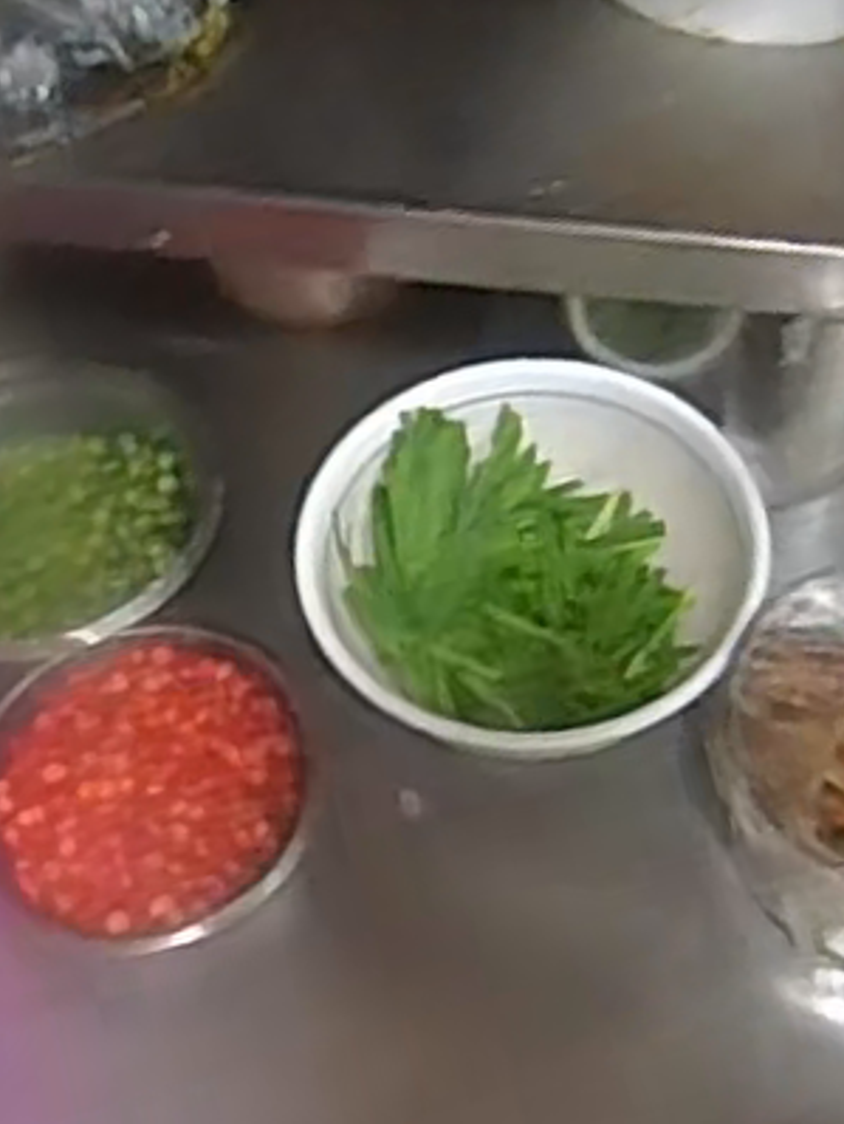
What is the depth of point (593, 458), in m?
0.782
